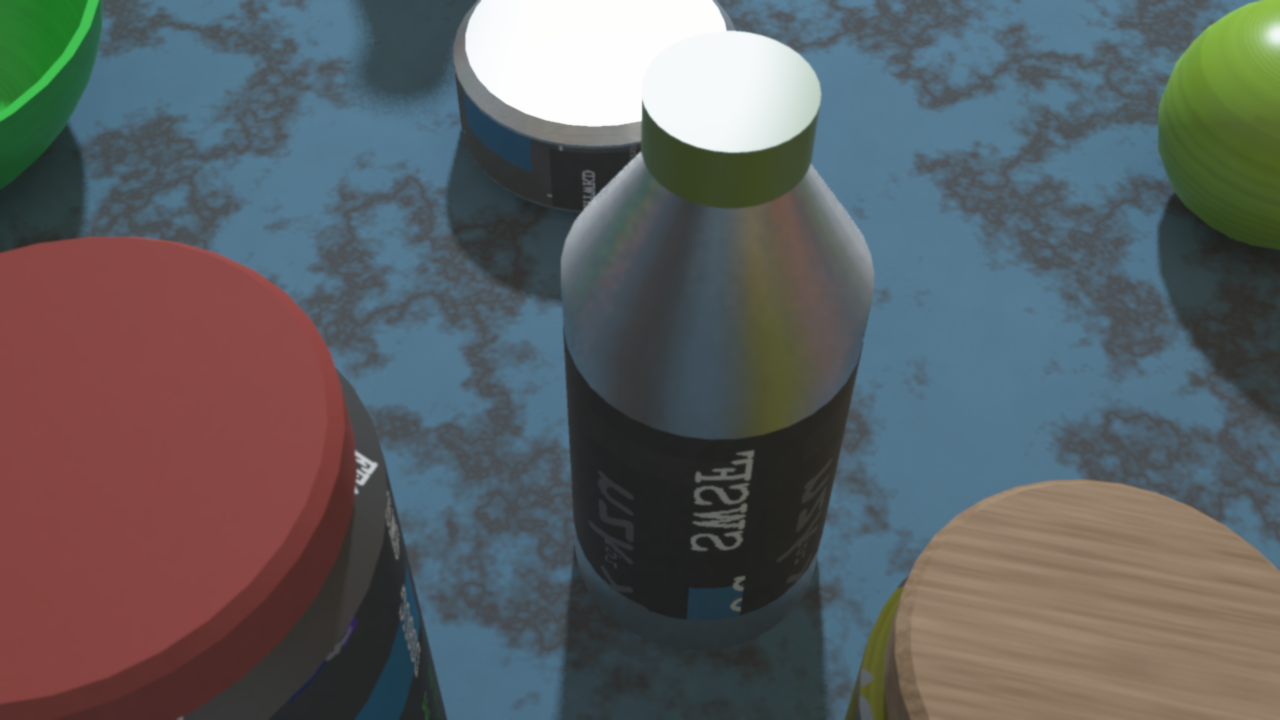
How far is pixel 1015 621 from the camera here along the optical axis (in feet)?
0.679

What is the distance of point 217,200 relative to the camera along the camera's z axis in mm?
421

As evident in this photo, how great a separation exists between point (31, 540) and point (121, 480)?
0.013m

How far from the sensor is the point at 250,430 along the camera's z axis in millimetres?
186

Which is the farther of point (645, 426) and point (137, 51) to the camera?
point (137, 51)

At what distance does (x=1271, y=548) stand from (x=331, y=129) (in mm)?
294

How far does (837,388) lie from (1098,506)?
63 mm

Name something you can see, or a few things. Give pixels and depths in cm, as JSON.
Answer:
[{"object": "bottle", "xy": [711, 349], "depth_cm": 24.9}]

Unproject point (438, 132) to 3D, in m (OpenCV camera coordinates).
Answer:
(-0.063, -0.071, 0.440)

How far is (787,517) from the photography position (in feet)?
0.967

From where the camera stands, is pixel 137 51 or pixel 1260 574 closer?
pixel 1260 574

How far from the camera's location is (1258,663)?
0.203 m

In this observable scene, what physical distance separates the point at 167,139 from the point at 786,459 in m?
0.255

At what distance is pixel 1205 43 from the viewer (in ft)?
1.277

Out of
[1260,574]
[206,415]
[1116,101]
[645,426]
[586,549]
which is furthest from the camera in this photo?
[1116,101]

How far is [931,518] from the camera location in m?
0.355

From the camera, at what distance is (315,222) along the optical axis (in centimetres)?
41.6

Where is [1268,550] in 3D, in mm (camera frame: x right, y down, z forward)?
(156, 47, 351)
